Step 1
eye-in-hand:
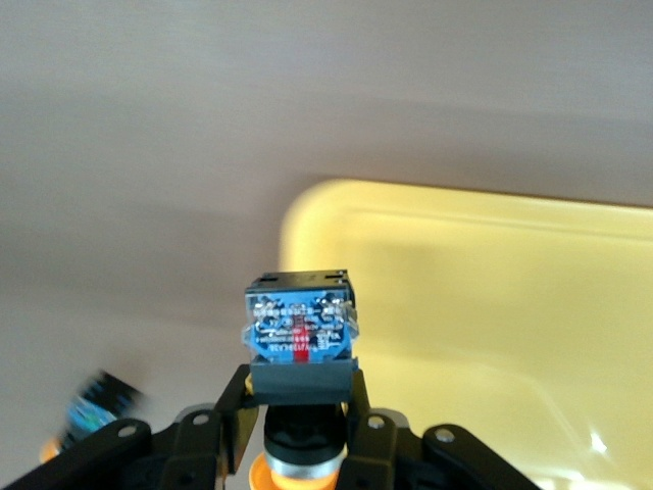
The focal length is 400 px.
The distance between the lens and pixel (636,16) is 19.5 centimeters.
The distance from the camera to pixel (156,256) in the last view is 26.0 centimeters.
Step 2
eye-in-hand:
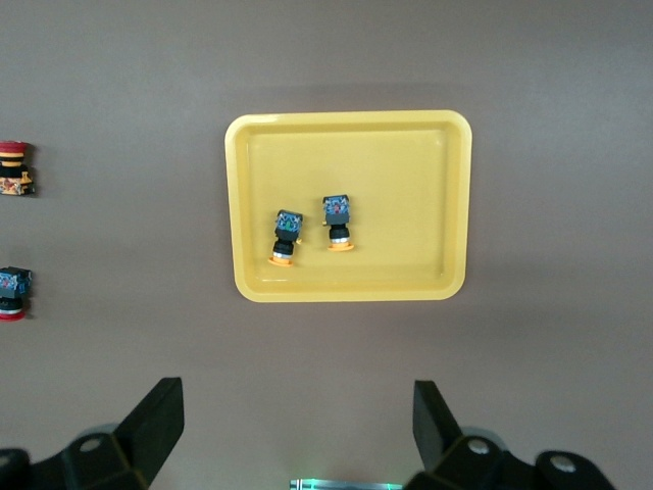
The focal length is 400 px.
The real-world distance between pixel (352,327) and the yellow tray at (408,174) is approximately 24.7 centimeters.
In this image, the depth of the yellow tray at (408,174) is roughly 56.4 centimeters.
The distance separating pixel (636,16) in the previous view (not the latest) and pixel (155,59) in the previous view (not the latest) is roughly 25.0 centimeters.
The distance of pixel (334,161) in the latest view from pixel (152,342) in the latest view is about 40.6 centimeters.
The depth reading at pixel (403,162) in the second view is 56.1 centimeters.
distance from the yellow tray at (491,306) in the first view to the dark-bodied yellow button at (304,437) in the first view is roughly 16.8 centimeters
